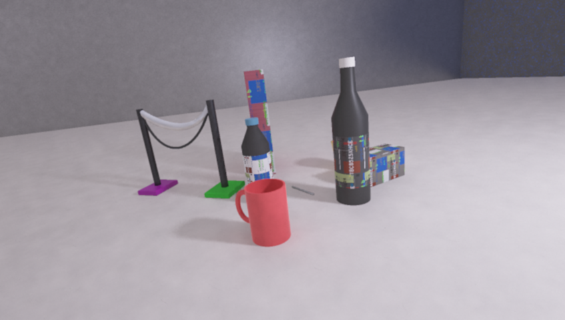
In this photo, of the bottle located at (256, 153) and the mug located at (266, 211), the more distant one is the bottle.
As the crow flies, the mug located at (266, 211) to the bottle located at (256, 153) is 19 centimetres.
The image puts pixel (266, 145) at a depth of 65 centimetres.
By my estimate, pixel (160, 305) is 39 centimetres from the camera.
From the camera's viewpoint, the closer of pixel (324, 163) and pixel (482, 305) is pixel (482, 305).
